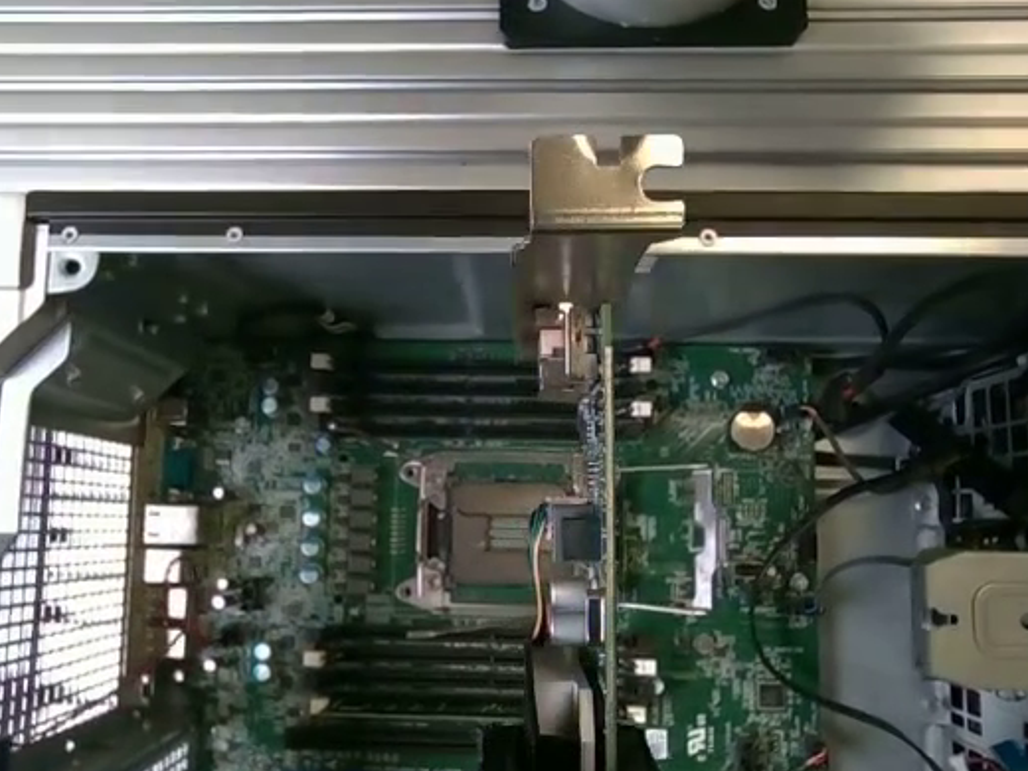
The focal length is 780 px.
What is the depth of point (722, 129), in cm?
40.3
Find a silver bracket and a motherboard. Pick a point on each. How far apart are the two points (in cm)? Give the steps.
Silver bracket: pixel (1013, 619), depth ≈ 27.2 cm
Motherboard: pixel (358, 485), depth ≈ 36.5 cm
Difference across the image ≈ 25.0 cm
Depth difference = 36.5 - 27.2 = 9.3 cm
Straight-line distance = sqrt(difference across the image^2 + depth difference^2) = sqrt(25.0^2 + 9.3^2) = 26.7 cm
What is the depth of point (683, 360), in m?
0.37
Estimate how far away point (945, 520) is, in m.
0.34
